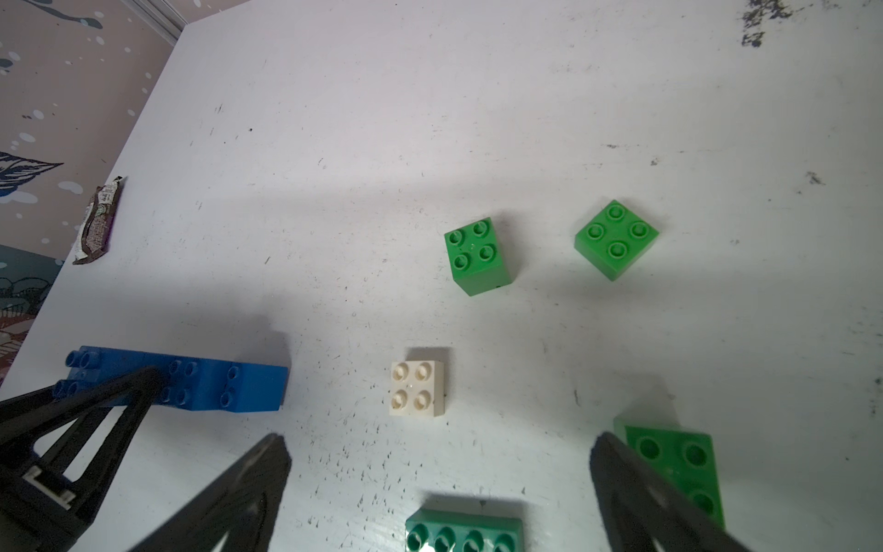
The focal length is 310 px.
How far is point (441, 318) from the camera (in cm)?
22.9
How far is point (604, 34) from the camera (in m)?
0.252
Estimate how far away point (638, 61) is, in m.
0.235
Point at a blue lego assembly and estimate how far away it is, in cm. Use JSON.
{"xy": [215, 387], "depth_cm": 21.8}
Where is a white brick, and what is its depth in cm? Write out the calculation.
Pixel: (416, 388)
Endpoints: (391, 388), (444, 389)
Apparent span = sqrt((444 - 391)^2 + (389 - 388)^2) = 53 px
Real span: about 3.5 cm
Distance from the camera = focal length * real span / apparent span = 310 * 3.5 / 53 = 20.5 cm
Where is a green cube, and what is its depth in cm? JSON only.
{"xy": [478, 255], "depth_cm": 18.9}
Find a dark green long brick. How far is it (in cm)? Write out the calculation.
Pixel: (463, 530)
Endpoints: (405, 529), (523, 529)
Apparent span = 523 - 405 = 118 px
Real span: about 6.6 cm
Distance from the camera = focal length * real span / apparent span = 310 * 6.6 / 118 = 17.3 cm
